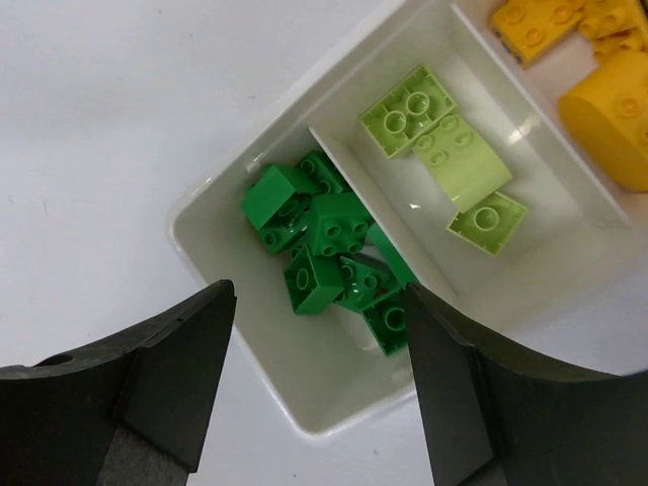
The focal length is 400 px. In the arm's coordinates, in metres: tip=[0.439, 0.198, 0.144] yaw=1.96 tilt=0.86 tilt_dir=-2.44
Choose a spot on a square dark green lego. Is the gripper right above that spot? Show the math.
Square dark green lego: pixel (316, 164)
Going straight down, the gripper lands at: (381, 261)
Error right in the picture ≈ -0.034 m
Error up in the picture ≈ 0.057 m
Picture right, in the arm's axes = (cos(yaw), sin(yaw)) = (cos(1.96), sin(1.96)) = (-0.379, 0.925)
Picture up, in the arm's axes = (-sin(yaw), cos(yaw)) = (-0.925, -0.379)
Move = error right × picture right + error up × picture up = -0.034 × (-0.379, 0.925) + 0.057 × (-0.925, -0.379) = (-0.040, -0.053) m
Target = tip + move = (0.439, 0.198) + (-0.040, -0.053) = (0.399, 0.145) m
Length of the move = √((-0.040)² + (-0.053)²) = 0.066 m
Lined up (within 0.02 m)? 0.066 ≥ 0.02, so no
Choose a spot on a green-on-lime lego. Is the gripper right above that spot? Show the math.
Green-on-lime lego: pixel (410, 110)
Going straight down, the gripper lands at: (381, 261)
Error right in the picture ≈ 0.019 m
Error up in the picture ≈ 0.087 m
Picture right, in the arm's axes = (cos(yaw), sin(yaw)) = (cos(1.96), sin(1.96)) = (-0.379, 0.925)
Picture up, in the arm's axes = (-sin(yaw), cos(yaw)) = (-0.925, -0.379)
Move = error right × picture right + error up × picture up = 0.019 × (-0.379, 0.925) + 0.087 × (-0.925, -0.379) = (-0.088, -0.015) m
Target = tip + move = (0.439, 0.198) + (-0.088, -0.015) = (0.351, 0.183) m
Length of the move = √((-0.088)² + (-0.015)²) = 0.089 m
Lined up (within 0.02 m)? 0.089 ≥ 0.02, so no
